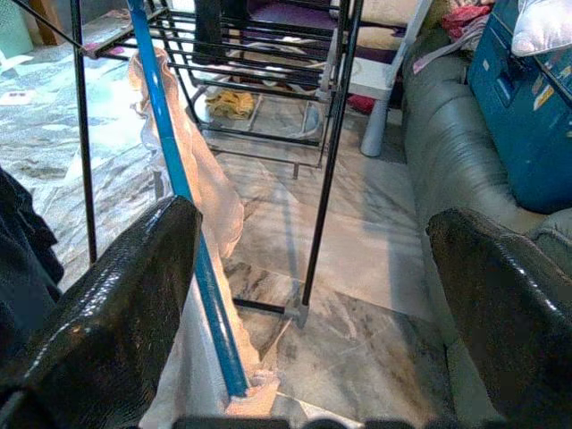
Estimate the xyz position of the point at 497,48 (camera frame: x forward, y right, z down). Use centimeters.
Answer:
(83.1, 49.1, -37.6)

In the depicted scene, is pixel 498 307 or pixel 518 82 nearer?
pixel 498 307

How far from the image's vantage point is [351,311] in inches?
37.56

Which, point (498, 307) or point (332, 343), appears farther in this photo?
point (332, 343)

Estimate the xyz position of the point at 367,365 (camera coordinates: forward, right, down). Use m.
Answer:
(0.856, 0.196, 0.367)

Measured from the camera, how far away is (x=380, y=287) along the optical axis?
1.011m

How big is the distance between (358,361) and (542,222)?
1.702 feet

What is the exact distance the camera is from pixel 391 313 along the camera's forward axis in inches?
37.56

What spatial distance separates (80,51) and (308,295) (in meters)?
0.749

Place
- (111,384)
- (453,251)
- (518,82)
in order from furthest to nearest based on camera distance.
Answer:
(518,82), (453,251), (111,384)

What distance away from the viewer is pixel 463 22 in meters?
1.289

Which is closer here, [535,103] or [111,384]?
[111,384]

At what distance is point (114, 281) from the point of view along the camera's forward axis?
2.44 inches

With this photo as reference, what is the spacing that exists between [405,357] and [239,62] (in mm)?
840

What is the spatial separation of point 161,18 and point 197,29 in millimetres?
222

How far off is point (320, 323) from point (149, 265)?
91.3cm

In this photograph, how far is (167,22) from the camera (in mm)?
1056

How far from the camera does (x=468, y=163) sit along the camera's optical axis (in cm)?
78.0

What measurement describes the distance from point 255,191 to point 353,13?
0.734m

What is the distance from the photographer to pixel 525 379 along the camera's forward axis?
0.065 m

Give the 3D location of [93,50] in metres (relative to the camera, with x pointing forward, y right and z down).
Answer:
(0.780, -0.417, -0.349)

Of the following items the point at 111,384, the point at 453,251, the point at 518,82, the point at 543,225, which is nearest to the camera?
the point at 111,384

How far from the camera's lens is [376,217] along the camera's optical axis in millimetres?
1214
